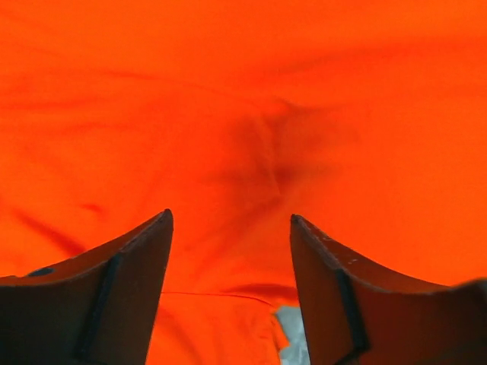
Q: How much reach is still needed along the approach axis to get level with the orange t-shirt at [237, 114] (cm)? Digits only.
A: 10.2
